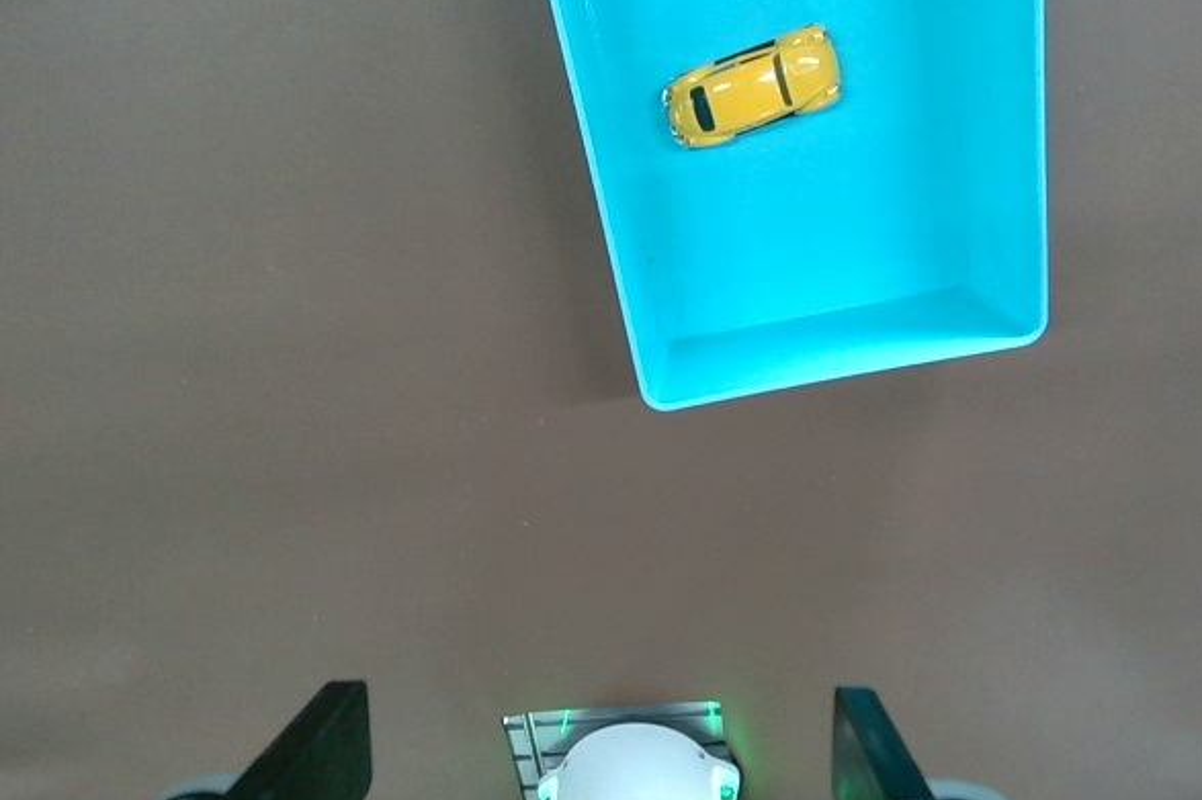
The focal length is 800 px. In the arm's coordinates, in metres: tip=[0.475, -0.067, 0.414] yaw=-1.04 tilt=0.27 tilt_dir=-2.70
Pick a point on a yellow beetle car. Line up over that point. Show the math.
Yellow beetle car: at (762, 84)
Spot straight below the gripper: (652, 276)
Gap right in the image ≈ 0.068 m
Gap up in the image ≈ 0.122 m
Image right, in the arm's axes = (cos(yaw), sin(yaw)) = (cos(-1.04), sin(-1.04)) = (0.506, -0.862)
Image up, in the arm's axes = (-sin(yaw), cos(yaw)) = (0.862, 0.506)
Move = gap right × image right + gap up × image up = 0.068 × (0.506, -0.862) + 0.122 × (0.862, 0.506) = (0.140, 0.003) m
Goal = tip + move = (0.475, -0.067) + (0.140, 0.003) = (0.615, -0.064) m
Distance to move = √(0.140² + 0.003²) = 0.140 m
Lined up before the move (within 0.02 m)? 0.140 ≥ 0.02, so no
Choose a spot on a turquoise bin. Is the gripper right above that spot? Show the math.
Turquoise bin: at (856, 238)
Spot straight below the gripper: (652, 276)
Gap right in the image ≈ 0.139 m
Gap up in the image ≈ 0.026 m
Image right, in the arm's axes = (cos(yaw), sin(yaw)) = (cos(-1.04), sin(-1.04)) = (0.506, -0.862)
Image up, in the arm's axes = (-sin(yaw), cos(yaw)) = (0.862, 0.506)
Move = gap right × image right + gap up × image up = 0.139 × (0.506, -0.862) + 0.026 × (0.862, 0.506) = (0.093, -0.107) m
Goal = tip + move = (0.475, -0.067) + (0.093, -0.107) = (0.568, -0.174) m
Distance to move = √(0.093² + (-0.107)²) = 0.142 m
Lined up (within 0.02 m)? 0.142 ≥ 0.02, so no
